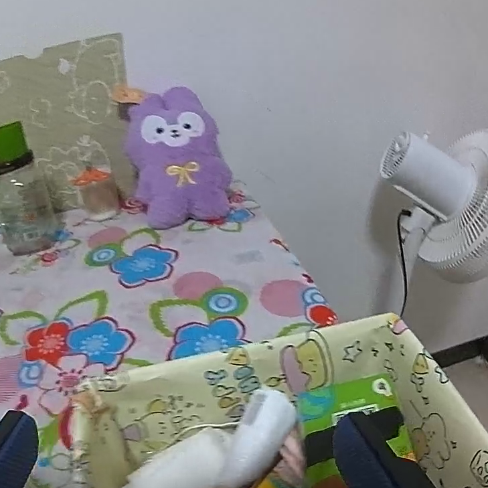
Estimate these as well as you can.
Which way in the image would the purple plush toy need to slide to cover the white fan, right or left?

right

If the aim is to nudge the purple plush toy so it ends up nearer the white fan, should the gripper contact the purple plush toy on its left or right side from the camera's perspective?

left

